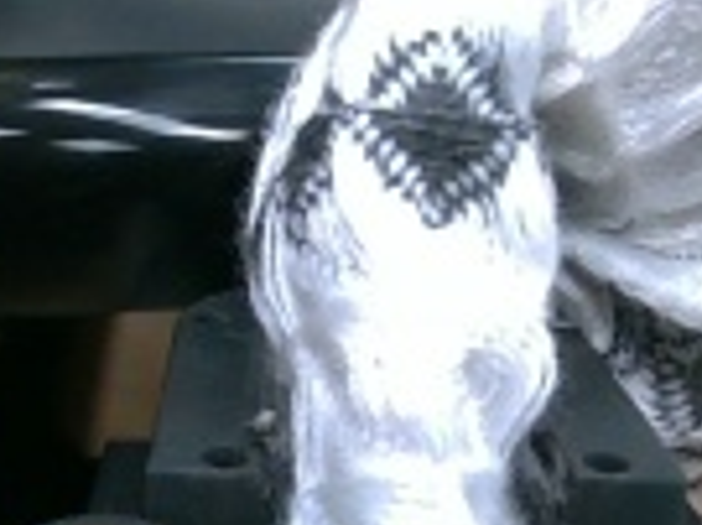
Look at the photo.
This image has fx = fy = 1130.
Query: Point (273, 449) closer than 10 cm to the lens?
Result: yes
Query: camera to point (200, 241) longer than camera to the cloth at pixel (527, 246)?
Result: yes
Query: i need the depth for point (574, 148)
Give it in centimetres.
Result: 9.3 cm
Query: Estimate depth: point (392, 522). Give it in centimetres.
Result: 7.2 cm
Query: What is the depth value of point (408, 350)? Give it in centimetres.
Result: 7.5 cm
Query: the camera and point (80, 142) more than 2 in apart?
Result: yes
